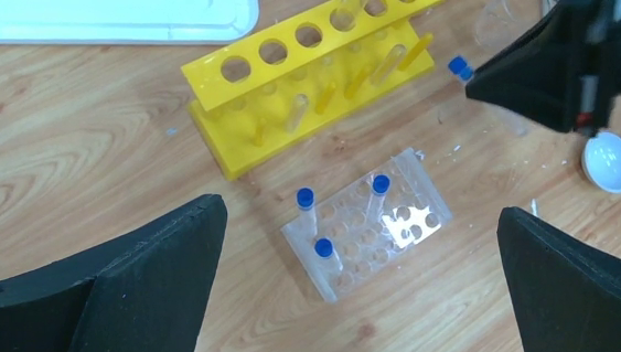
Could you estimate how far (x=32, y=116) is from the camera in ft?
1.373

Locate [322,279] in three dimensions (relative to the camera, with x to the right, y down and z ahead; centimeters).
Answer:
(1.1, 8.7, 40.8)

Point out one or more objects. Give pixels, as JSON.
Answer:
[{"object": "clear rack", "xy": [367, 234]}, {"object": "yellow rack", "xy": [316, 91]}]

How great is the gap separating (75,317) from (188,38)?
39.6 centimetres

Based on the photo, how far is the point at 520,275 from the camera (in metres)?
0.124

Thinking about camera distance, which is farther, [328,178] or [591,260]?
[328,178]

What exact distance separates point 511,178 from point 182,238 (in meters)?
0.426

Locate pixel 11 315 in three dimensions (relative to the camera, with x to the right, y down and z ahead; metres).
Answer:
(-0.038, 0.018, 0.066)

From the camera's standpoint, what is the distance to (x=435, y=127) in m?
0.471

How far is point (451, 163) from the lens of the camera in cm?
46.7

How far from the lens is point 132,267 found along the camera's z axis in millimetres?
97

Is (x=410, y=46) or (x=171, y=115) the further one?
(x=410, y=46)

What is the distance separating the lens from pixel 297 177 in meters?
0.442

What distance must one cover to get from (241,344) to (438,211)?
20.2 centimetres

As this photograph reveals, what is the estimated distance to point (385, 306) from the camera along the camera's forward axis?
1.423 ft

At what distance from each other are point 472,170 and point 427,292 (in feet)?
0.426

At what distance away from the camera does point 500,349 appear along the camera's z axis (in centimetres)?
44.1

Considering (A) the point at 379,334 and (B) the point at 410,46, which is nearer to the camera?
(A) the point at 379,334
